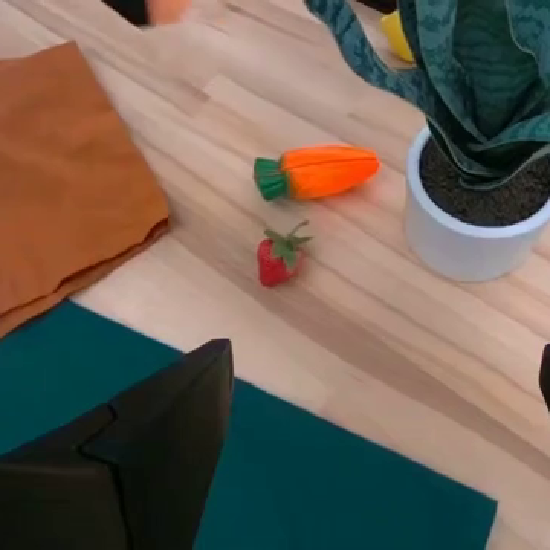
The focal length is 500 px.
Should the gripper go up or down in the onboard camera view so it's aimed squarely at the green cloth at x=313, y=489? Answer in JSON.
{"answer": "down"}
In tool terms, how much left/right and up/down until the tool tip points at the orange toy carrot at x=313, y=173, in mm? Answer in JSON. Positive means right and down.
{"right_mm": -26, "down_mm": -1}
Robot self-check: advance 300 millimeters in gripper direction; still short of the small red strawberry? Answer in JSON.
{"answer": false}
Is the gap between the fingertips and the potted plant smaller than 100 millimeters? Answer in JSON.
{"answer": false}
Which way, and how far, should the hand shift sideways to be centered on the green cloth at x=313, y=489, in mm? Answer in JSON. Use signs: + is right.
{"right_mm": -24}
